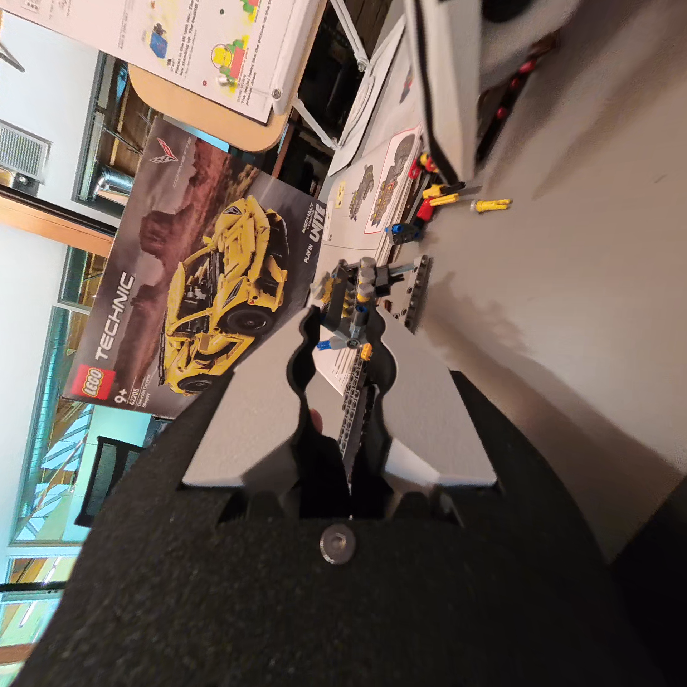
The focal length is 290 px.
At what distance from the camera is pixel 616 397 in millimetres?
94

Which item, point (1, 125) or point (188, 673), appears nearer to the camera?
point (188, 673)

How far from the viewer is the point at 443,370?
96mm

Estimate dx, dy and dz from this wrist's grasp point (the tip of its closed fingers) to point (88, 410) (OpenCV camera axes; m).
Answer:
(-3.875, 1.041, 4.235)

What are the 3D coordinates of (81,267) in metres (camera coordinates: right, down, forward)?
(-3.136, -0.907, 3.454)

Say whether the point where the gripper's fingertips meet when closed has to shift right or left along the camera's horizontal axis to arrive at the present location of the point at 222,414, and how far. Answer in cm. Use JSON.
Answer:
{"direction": "left", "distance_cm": 3.3}

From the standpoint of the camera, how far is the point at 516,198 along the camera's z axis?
0.504 ft

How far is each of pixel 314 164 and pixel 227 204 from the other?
6.675 feet

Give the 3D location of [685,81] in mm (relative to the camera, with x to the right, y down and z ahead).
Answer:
(121, -93, 102)

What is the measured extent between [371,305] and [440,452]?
0.262 feet

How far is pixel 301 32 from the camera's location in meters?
0.377

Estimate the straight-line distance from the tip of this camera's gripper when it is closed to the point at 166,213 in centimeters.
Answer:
36.7

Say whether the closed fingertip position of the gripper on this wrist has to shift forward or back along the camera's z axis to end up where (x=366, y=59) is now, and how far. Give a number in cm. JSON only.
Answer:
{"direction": "forward", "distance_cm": 35.2}

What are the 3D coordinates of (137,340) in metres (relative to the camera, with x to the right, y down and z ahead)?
(-0.276, -0.005, 0.386)

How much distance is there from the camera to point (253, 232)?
0.425 meters

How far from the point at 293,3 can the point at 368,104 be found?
152 millimetres

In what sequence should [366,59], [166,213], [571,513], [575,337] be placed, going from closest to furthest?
[571,513] → [575,337] → [166,213] → [366,59]

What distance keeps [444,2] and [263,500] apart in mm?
176

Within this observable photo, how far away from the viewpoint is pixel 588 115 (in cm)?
13.1

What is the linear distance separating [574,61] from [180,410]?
50.1cm

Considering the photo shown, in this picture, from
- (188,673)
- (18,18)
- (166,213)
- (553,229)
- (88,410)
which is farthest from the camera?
(88,410)

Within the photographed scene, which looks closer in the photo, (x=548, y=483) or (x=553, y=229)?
(x=548, y=483)

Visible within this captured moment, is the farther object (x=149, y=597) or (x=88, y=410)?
(x=88, y=410)

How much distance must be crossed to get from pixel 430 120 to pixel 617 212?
4.29 inches

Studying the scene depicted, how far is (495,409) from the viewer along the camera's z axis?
0.081 meters

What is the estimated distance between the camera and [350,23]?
44.2 cm

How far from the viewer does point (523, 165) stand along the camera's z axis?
0.156 metres
